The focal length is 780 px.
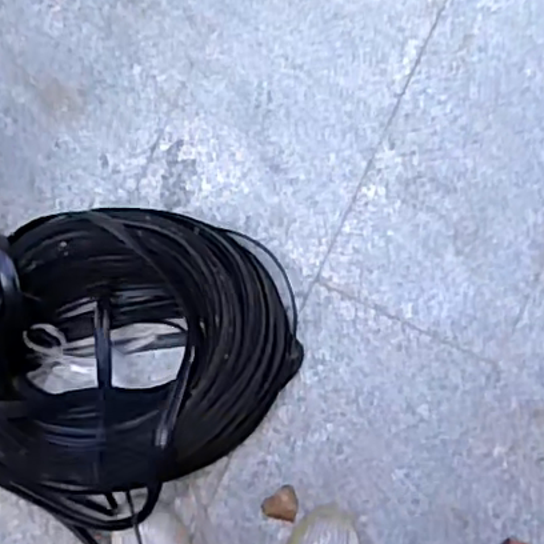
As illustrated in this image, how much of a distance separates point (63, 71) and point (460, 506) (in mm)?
857

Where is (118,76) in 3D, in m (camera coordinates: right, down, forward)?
(-0.225, -0.282, 1.149)

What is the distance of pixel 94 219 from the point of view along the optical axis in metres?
1.020

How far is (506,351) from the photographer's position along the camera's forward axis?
113.8cm

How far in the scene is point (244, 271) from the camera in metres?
1.013

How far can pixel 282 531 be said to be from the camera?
1.105 m

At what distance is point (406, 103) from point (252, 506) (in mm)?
629

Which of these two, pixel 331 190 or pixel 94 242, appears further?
pixel 331 190

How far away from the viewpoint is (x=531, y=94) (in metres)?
1.177

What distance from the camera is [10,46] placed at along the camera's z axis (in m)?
1.151

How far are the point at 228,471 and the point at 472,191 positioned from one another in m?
0.542

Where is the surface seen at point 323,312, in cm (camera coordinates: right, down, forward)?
(7.4, 6.0, 113.0)

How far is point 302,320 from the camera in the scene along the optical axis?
1.127m

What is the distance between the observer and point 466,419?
1123 millimetres

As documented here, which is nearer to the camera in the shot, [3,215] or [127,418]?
[127,418]

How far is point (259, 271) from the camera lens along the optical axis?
105.5cm

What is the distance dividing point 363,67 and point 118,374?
573 mm

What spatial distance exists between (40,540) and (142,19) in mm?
771

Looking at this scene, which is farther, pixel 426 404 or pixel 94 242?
pixel 426 404

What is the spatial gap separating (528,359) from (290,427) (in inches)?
14.23

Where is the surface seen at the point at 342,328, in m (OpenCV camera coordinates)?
(0.101, 0.084, 1.129)
